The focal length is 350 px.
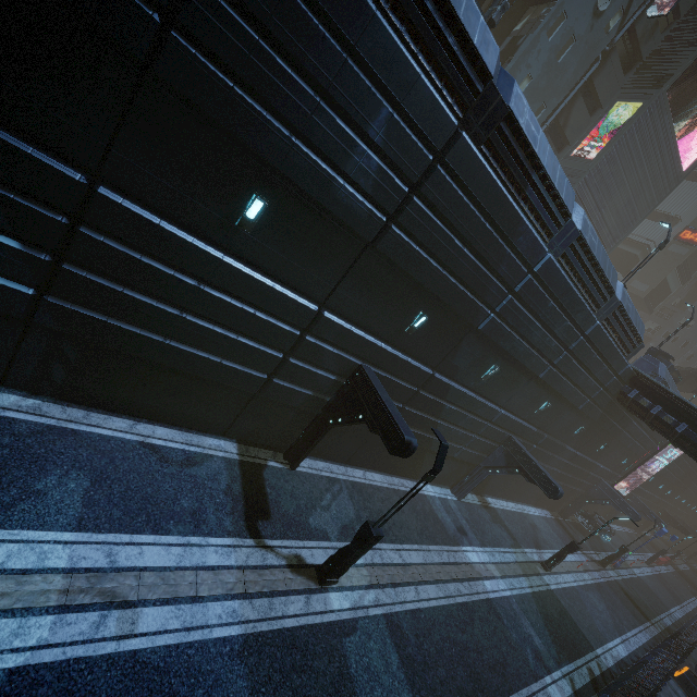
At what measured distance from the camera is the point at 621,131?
23969mm

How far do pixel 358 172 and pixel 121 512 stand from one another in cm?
1000

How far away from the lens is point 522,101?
9.86m

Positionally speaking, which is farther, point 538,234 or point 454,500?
point 454,500

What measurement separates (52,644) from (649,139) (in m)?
38.4

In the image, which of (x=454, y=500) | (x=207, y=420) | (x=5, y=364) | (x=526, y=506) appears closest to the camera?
(x=5, y=364)

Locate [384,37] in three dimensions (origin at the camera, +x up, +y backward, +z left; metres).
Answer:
(6.41, -7.18, -0.75)

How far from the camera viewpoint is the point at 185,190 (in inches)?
303

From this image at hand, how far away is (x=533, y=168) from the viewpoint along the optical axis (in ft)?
35.7

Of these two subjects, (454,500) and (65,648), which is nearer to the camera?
(65,648)

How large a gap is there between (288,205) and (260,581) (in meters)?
9.72

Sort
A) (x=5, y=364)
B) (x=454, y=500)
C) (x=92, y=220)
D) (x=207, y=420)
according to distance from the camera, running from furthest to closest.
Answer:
(x=454, y=500)
(x=207, y=420)
(x=5, y=364)
(x=92, y=220)

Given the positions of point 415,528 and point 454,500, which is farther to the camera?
point 454,500

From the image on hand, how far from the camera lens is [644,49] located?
79.1 ft

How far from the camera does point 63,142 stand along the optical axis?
6.59 meters

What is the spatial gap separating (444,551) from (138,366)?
1459cm

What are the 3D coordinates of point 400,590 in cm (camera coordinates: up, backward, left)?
(-843, -1212, -180)

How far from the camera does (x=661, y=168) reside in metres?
26.9

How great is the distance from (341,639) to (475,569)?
9.33 meters

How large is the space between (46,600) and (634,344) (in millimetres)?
25715

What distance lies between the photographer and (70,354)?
8.90 m

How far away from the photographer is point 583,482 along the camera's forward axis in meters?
29.2

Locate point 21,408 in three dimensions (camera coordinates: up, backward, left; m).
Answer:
(-1.51, -8.70, 8.17)
